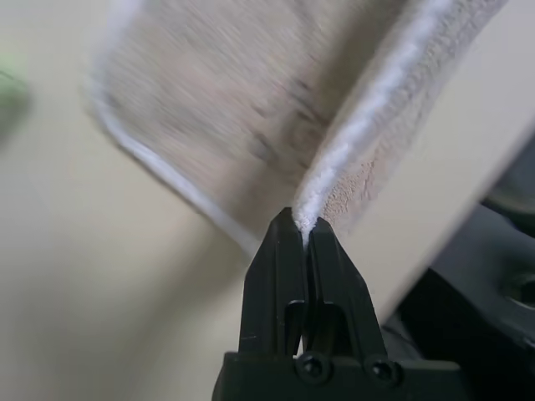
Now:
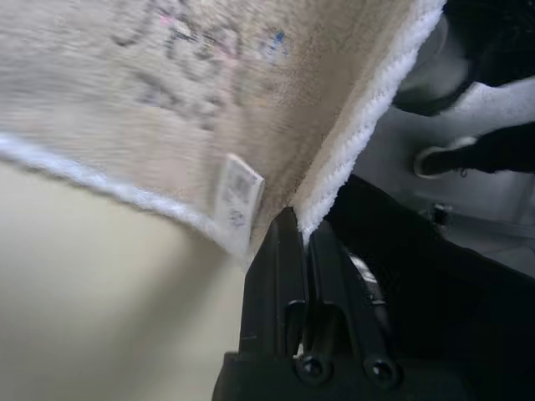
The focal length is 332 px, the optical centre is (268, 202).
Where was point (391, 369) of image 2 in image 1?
on the gripper
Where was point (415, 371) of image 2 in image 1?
on the gripper
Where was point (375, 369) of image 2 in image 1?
on the gripper
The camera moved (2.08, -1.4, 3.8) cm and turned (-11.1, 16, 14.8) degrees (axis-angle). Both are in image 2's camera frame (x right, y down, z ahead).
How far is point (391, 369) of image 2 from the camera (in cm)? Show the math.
Match in image 1: it moves with the camera, so can't triangulate
Depth ≈ 6.2 cm
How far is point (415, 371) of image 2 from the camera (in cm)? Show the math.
Match in image 1: it moves with the camera, so can't triangulate
Depth ≈ 6.2 cm
